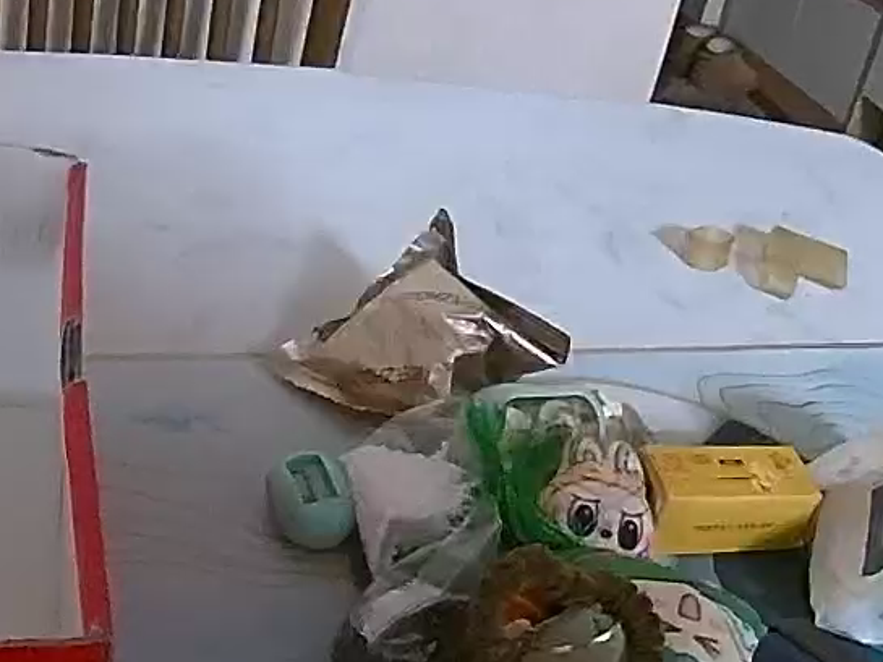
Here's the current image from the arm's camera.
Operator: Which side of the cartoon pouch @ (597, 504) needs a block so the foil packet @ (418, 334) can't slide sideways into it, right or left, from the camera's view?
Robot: left
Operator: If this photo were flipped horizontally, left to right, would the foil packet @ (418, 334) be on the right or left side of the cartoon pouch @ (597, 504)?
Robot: right
